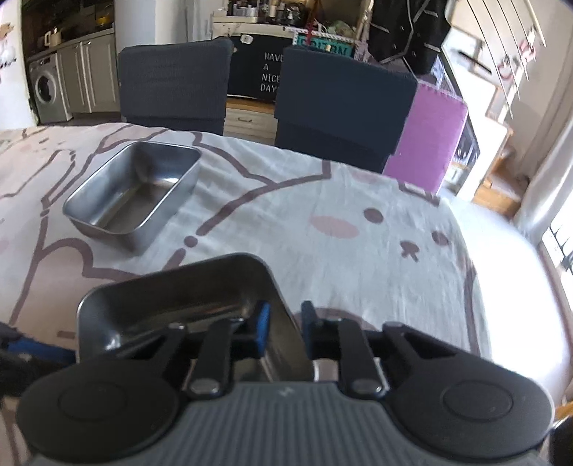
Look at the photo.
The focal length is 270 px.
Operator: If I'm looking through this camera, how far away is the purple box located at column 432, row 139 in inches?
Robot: 55.6
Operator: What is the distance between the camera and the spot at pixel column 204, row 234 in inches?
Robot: 10.1
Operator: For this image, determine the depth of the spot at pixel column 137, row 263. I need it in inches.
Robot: 8.8
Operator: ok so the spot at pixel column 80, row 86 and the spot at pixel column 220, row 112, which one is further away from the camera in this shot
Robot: spot at pixel column 80, row 86
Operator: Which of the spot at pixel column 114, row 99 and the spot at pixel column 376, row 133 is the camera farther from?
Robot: spot at pixel column 114, row 99
